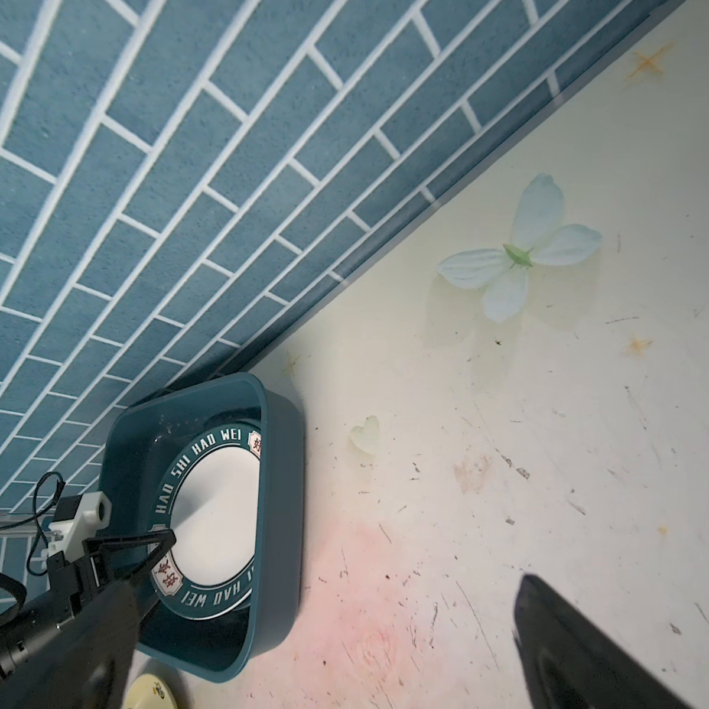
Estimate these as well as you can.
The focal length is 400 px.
Aligning the claw with the dark teal bin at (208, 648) in the gripper frame takes 10.0 cm to the left and 29.4 cm down.
The approach depth from the fingertips to the dark teal bin is about 15.8 cm.
